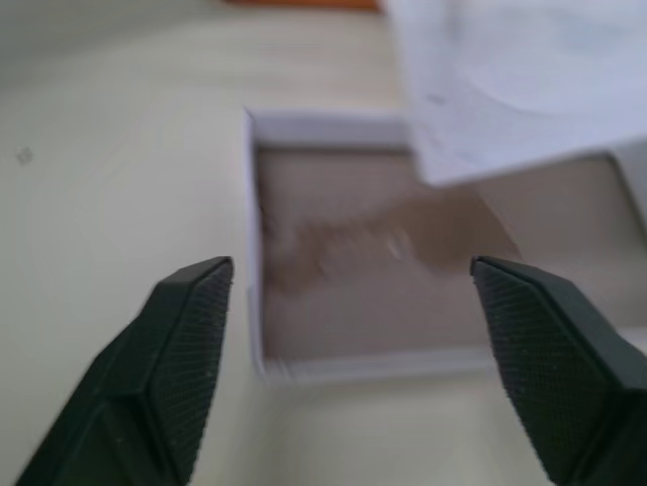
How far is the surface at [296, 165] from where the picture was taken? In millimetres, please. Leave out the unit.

175

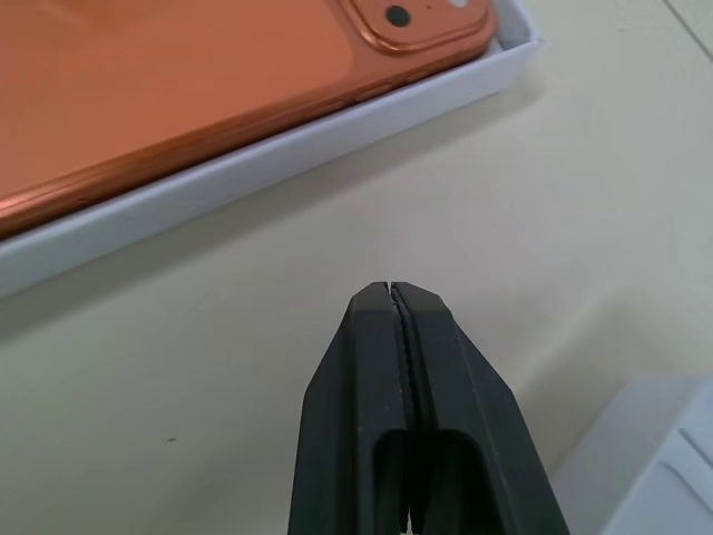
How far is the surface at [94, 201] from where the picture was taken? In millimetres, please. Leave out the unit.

105

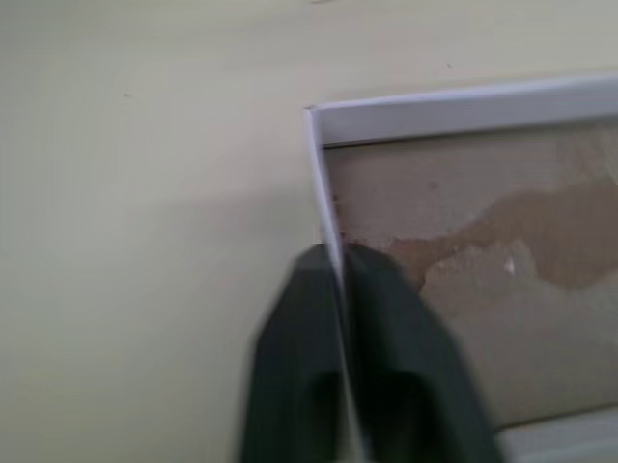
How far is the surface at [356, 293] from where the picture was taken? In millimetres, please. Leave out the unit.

75

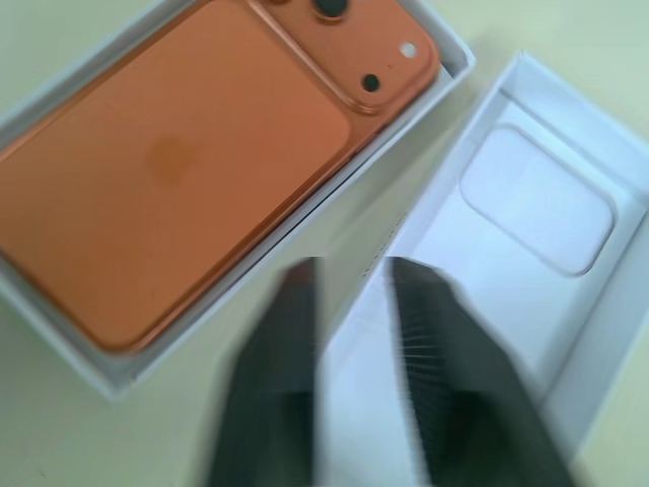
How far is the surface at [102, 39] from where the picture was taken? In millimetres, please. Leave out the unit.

174

